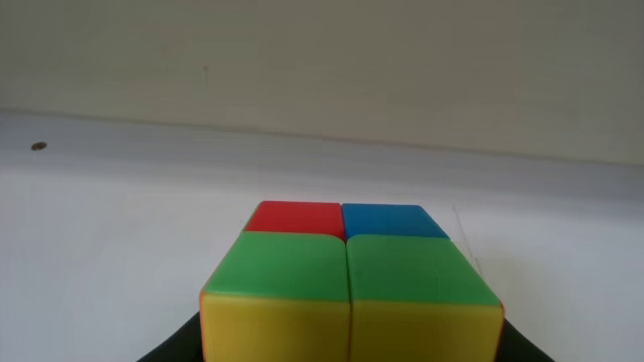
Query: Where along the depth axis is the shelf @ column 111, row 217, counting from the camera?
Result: roughly 17 cm
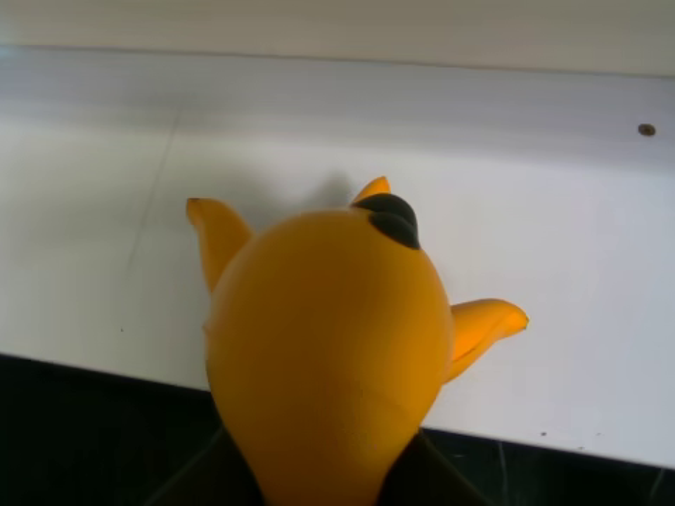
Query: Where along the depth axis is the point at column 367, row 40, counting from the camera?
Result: roughly 26 cm
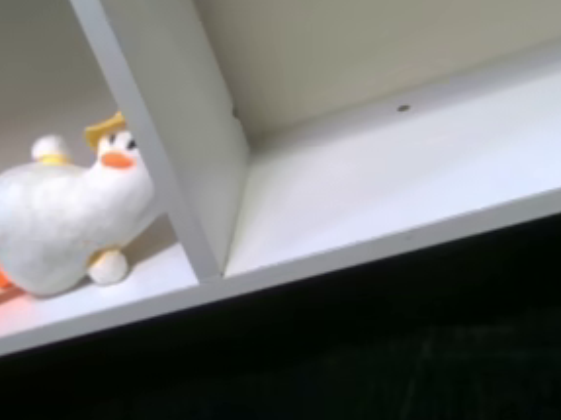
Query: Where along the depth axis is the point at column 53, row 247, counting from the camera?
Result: roughly 34 cm
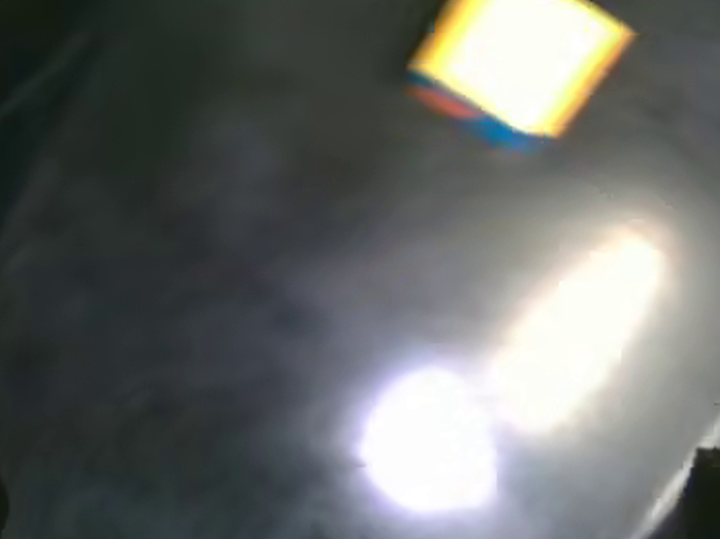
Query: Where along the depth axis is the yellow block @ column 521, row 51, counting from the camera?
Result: roughly 24 cm
